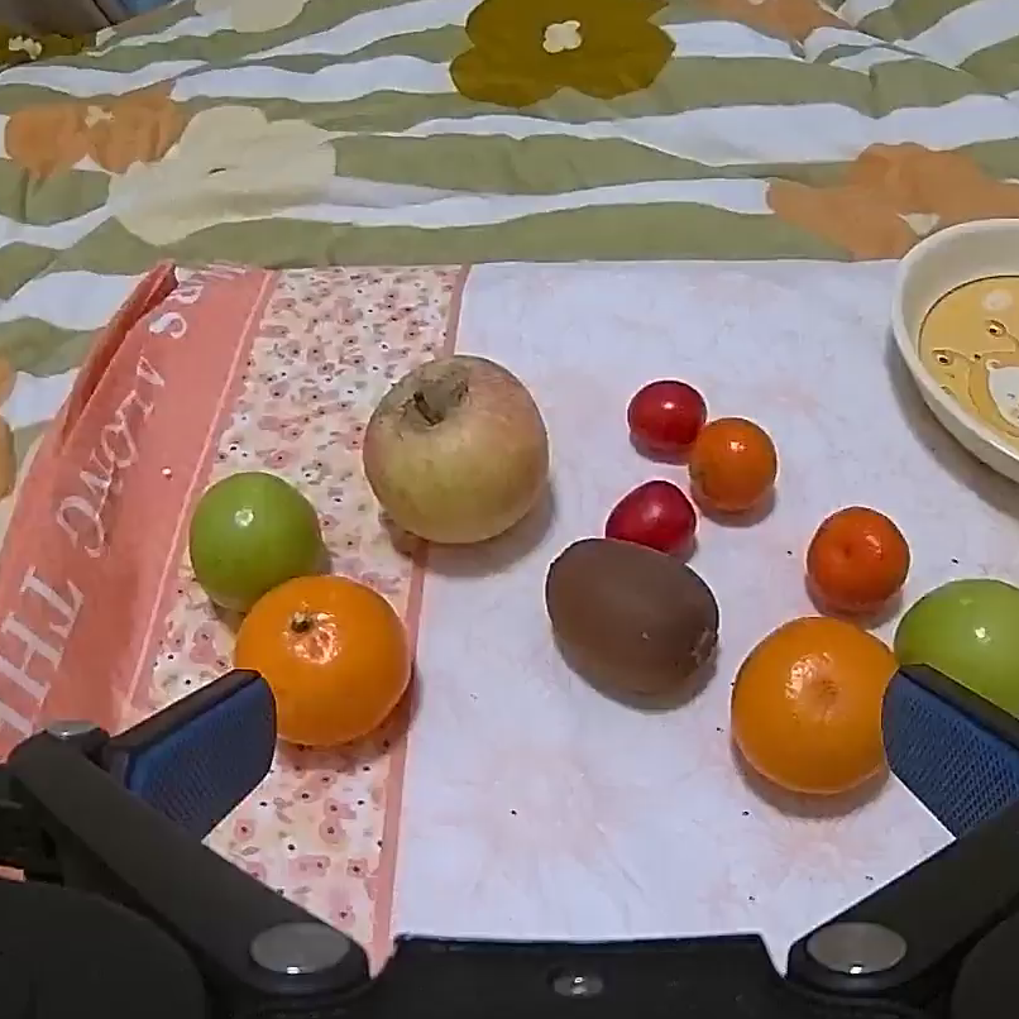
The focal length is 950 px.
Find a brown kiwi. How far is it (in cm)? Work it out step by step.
Location: (634, 615)
Endpoints: (546, 599), (716, 638)
Span in pixels = sqrt((716 - 546)^2 + (638 - 599)^2) = 174 px
True span ≈ 6.1 cm
Distance from the camera = focal length * true span / span in pixels = 950 * 6.1 / 174 = 33.3 cm
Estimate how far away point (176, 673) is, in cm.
34.0
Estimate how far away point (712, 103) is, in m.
0.92
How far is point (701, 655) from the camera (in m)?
0.32
